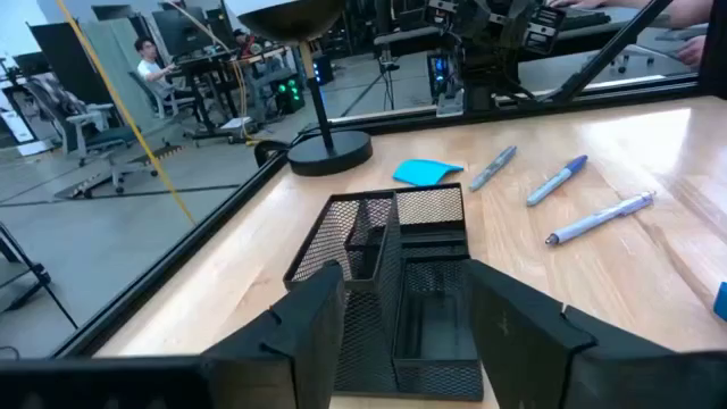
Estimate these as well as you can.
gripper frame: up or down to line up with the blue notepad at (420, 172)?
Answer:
For pointing at the blue notepad at (420, 172), the required vertical shift in the end effector's frame is down.
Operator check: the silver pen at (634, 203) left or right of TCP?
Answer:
To line up with the silver pen at (634, 203), the gripper must shift right.
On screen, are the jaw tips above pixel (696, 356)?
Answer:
Yep.
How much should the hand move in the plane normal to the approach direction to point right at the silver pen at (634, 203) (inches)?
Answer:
The alignment correction needed for the silver pen at (634, 203) in the tool frame is 10.3 in right and 2.6 in down.
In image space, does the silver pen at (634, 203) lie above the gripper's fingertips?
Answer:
Yep.
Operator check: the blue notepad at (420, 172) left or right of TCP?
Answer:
To line up with the blue notepad at (420, 172), the gripper must shift right.
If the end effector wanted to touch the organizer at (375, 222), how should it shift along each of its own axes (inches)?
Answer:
Using the gripper's own axes, the move from the fingertips to the organizer at (375, 222) is 0.1 in left, 2.5 in down and 7.7 in forward.
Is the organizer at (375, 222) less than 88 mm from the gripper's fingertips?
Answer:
nope
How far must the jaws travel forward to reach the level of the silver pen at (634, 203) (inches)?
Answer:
The approach depth from the fingertips to the silver pen at (634, 203) is about 10.0 in.
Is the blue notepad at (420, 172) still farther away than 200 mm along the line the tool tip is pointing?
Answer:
yep
